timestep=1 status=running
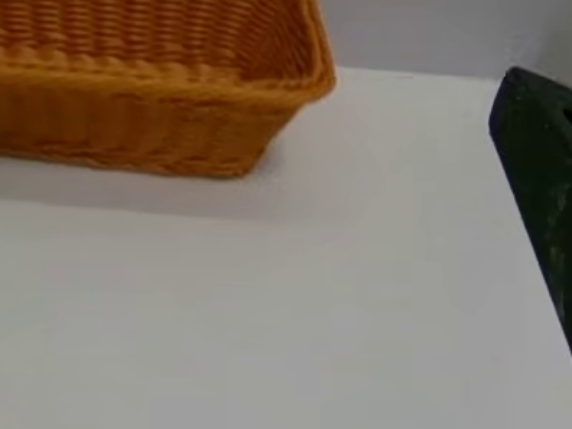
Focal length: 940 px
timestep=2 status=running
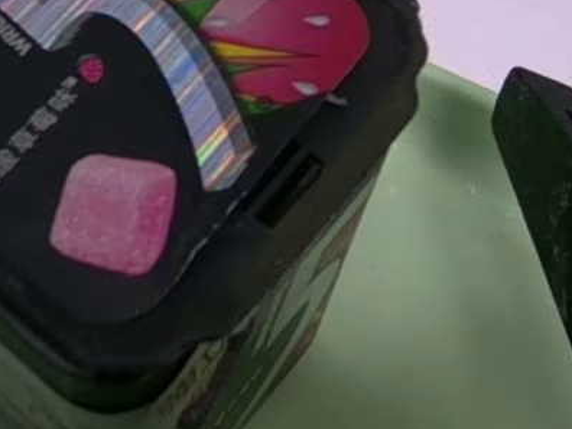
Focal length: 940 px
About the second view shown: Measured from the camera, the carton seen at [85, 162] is 7.3 cm away.
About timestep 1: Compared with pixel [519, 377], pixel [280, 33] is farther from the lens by 13.1 cm.
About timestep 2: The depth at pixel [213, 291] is 7.1 cm.
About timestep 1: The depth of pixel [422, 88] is 73.9 cm.
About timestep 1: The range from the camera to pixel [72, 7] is 66.7 cm.
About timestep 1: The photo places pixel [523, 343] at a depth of 54.0 cm.
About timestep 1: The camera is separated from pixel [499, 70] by 77.4 cm.
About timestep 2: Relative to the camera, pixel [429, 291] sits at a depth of 15.8 cm.
